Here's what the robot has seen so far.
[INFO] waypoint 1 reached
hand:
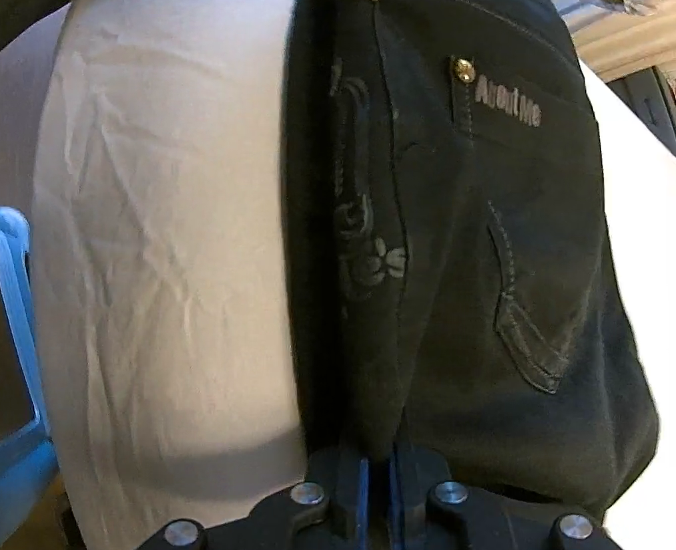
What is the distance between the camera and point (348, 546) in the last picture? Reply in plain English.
That's 69 mm.

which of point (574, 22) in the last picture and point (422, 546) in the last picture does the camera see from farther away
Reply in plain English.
Point (574, 22) in the last picture is the more distant one.

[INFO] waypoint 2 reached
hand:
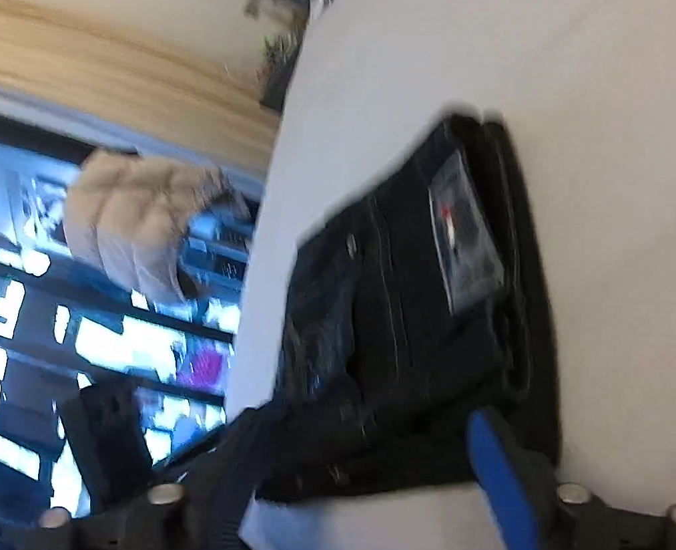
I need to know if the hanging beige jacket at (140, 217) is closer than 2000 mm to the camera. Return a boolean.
True

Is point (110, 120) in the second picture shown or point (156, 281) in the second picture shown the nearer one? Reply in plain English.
Should be point (156, 281) in the second picture shown.

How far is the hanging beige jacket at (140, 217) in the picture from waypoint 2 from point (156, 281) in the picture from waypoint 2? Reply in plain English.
roughly 229 mm

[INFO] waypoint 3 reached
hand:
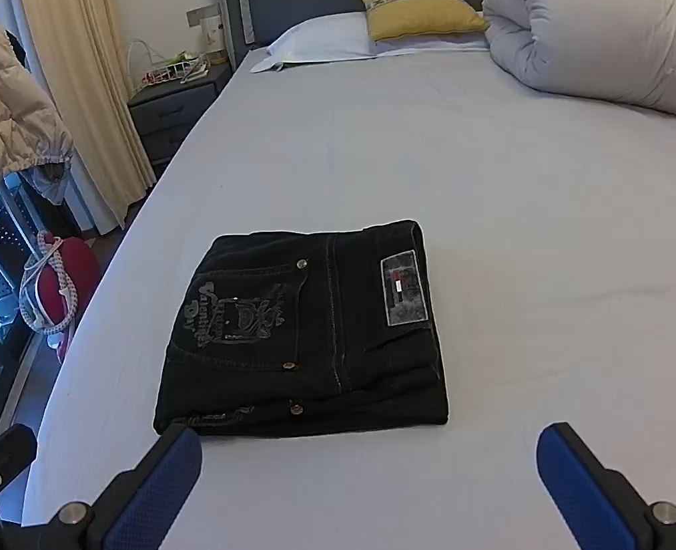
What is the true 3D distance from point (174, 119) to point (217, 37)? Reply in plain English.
Around 502 mm.

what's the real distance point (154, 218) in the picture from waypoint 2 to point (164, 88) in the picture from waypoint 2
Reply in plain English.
I'd say 964 mm.

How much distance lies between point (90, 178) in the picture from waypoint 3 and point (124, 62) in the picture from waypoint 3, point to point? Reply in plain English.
Close to 699 mm.

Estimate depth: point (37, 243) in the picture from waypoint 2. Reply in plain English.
2277 mm.

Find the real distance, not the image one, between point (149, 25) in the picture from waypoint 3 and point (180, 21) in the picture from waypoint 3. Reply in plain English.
I get 178 mm.

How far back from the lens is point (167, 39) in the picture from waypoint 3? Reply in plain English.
1858 mm.

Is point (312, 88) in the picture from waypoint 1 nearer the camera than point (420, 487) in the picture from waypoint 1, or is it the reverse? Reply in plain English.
Point (420, 487) in the picture from waypoint 1 is the nearer one.

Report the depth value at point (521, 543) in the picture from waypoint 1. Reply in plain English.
Close to 64 mm.

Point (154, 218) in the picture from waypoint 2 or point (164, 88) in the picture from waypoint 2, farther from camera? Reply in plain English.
That would be point (164, 88) in the picture from waypoint 2.

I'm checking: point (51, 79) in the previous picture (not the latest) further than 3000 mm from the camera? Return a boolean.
False

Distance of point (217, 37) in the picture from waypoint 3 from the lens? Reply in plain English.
It's about 1876 mm away.

